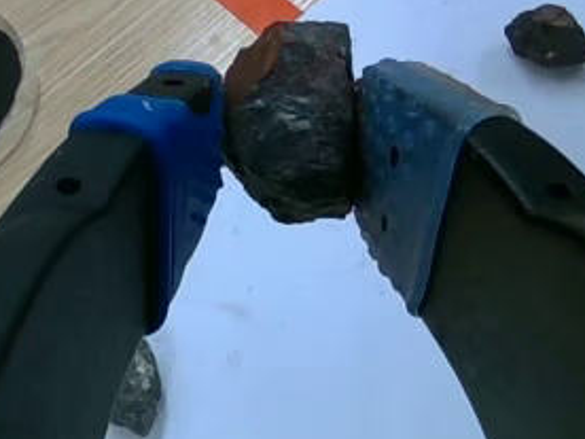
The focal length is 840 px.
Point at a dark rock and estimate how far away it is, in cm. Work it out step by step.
Pixel: (287, 85)
Edges: (291, 24), (291, 221)
Span in the image = 221 - 24 = 197 px
Actual span ≈ 3.3 cm
Distance = focal length × actual span / span in the image = 840 × 3.3 / 197 = 14.1 cm
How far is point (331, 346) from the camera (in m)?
0.265
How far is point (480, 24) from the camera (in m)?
0.317
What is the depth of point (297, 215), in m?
0.139
